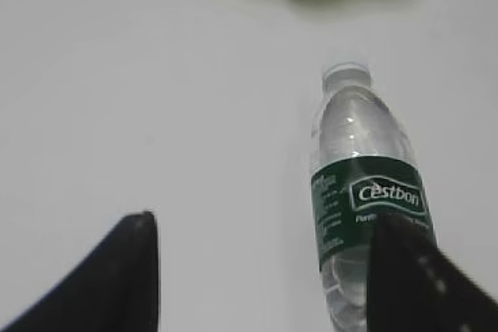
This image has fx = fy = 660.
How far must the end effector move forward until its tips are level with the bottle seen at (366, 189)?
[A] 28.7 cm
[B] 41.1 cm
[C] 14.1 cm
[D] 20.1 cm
D
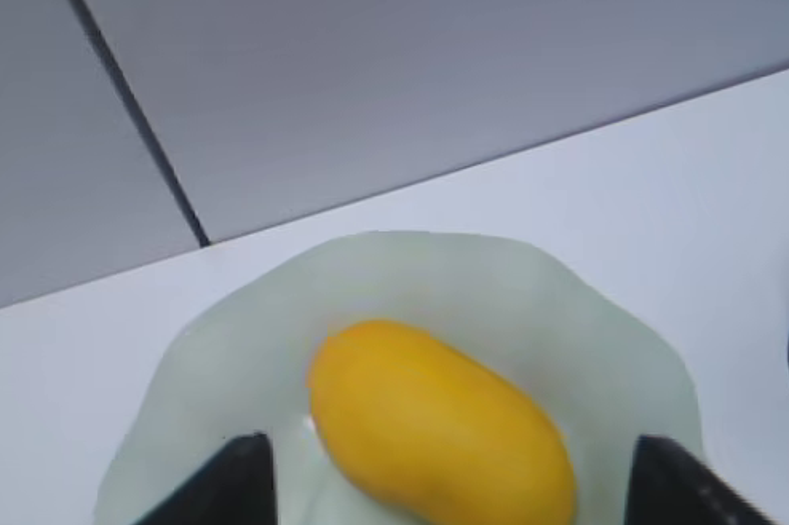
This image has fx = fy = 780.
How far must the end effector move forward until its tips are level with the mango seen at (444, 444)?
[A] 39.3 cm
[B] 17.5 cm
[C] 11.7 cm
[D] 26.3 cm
C
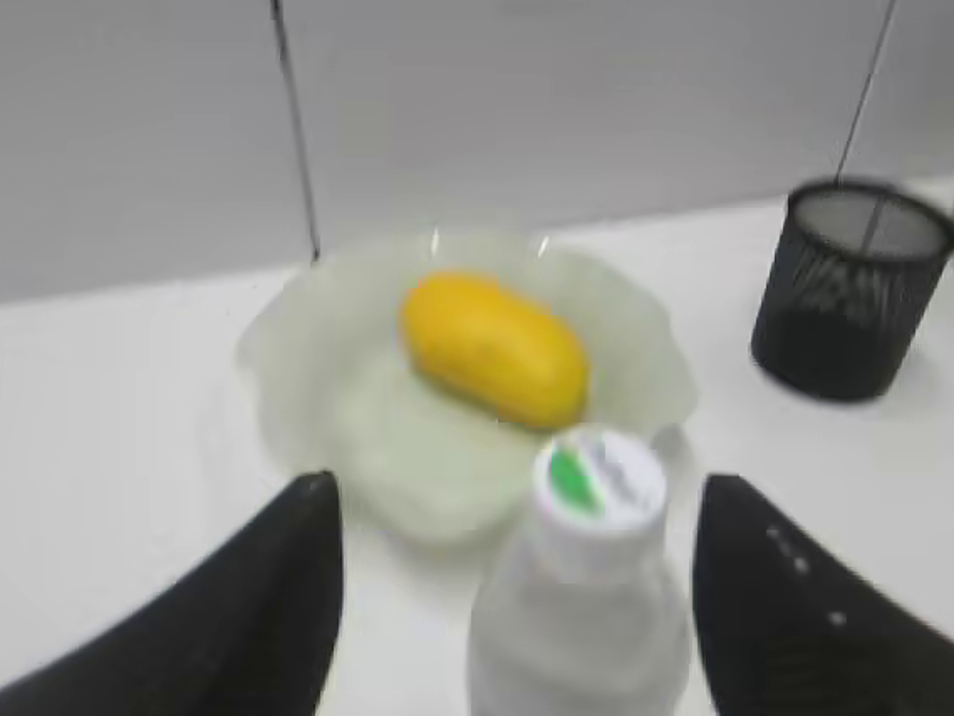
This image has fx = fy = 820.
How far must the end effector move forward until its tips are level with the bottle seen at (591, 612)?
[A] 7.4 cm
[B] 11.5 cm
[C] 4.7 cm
C
